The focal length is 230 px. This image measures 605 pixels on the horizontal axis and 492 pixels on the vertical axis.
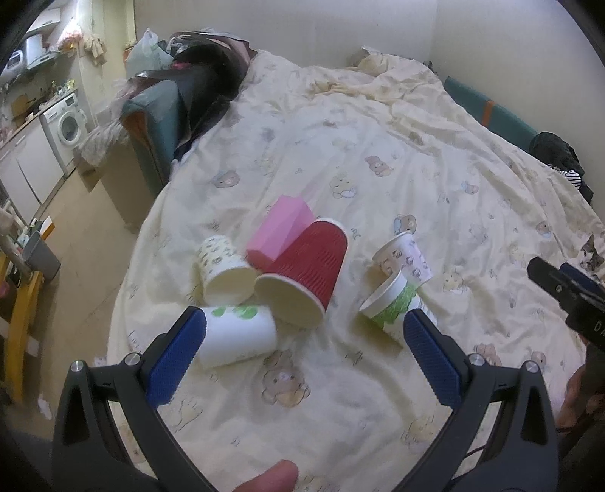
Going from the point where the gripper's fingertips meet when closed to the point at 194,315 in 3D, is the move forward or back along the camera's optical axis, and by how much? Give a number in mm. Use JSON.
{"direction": "back", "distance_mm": 33}

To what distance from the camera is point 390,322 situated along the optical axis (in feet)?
0.772

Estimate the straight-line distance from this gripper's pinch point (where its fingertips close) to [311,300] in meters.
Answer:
0.088

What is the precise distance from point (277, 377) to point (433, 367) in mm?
199

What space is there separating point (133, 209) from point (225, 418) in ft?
2.844

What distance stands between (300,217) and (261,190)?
13.2cm

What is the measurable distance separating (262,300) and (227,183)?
21.5 cm

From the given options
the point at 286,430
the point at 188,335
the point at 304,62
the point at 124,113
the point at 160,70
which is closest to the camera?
the point at 188,335

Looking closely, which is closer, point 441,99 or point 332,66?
point 441,99

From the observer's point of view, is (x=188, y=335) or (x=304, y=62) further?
(x=304, y=62)

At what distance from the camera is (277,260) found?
0.808ft

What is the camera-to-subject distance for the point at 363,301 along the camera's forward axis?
0.294 metres

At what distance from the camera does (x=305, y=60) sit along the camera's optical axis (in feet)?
3.840

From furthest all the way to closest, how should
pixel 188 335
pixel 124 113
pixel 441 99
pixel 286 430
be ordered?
1. pixel 441 99
2. pixel 124 113
3. pixel 286 430
4. pixel 188 335

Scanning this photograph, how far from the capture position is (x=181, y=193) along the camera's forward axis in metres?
0.337

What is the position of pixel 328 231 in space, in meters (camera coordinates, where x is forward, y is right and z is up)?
(0.289, 0.030, 0.014)

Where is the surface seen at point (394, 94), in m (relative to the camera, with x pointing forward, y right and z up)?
(0.893, 0.434, 0.709)

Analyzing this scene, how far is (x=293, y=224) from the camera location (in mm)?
300

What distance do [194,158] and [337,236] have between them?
1.098 feet

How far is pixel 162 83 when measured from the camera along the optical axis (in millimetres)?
385

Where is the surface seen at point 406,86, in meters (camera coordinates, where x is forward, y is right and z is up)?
(0.906, 0.520, 0.797)

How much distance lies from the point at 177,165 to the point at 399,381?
1.803 feet

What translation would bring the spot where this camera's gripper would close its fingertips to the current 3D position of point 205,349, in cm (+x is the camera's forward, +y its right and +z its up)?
(5.2, -9.0, -6.2)

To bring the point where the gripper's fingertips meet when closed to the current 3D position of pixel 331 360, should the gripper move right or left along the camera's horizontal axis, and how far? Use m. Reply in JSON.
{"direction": "right", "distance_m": 0.031}

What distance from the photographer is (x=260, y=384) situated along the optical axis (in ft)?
0.714

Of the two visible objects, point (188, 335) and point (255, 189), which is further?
point (255, 189)

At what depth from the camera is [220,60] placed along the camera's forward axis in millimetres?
740
